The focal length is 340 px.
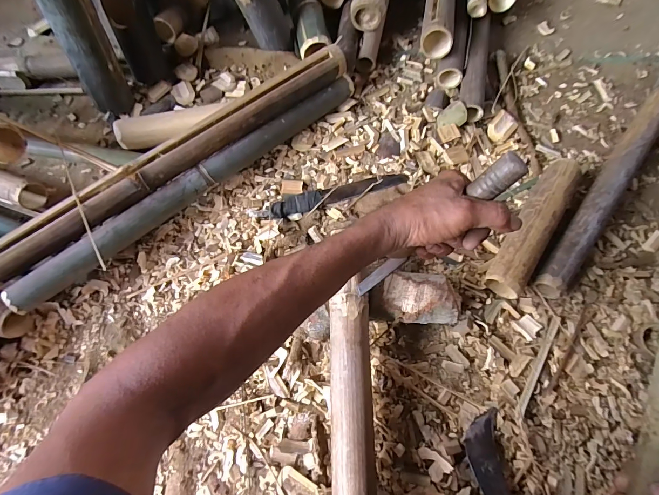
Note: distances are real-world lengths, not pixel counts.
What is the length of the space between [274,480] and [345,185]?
46.3 cm

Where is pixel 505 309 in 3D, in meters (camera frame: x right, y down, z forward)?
(0.279, 0.098, 0.535)

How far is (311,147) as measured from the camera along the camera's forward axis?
0.646 m

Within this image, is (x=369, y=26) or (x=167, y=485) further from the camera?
(x=369, y=26)

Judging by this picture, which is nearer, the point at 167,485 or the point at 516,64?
the point at 167,485

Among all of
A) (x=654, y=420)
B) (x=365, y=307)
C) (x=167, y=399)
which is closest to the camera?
(x=167, y=399)

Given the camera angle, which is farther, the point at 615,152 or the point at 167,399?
the point at 615,152

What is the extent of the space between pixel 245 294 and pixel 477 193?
22.1 cm

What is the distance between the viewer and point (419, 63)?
2.344 feet

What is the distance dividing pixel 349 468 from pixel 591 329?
423mm

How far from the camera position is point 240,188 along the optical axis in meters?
0.618

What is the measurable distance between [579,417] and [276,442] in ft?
1.437

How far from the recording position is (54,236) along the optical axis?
481mm

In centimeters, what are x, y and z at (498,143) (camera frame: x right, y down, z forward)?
(32.2, -19.8, 64.1)

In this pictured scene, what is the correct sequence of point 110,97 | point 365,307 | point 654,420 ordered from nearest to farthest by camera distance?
point 654,420 < point 365,307 < point 110,97

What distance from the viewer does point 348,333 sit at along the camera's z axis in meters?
0.442

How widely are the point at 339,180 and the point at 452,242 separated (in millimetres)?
318

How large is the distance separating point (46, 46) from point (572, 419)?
3.910 feet

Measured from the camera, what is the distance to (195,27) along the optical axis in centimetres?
75.9

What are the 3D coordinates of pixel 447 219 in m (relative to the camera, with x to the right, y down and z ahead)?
(0.104, -0.025, 0.298)

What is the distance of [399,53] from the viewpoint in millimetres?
724

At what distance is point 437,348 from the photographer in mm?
521

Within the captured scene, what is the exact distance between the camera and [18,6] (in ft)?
2.476
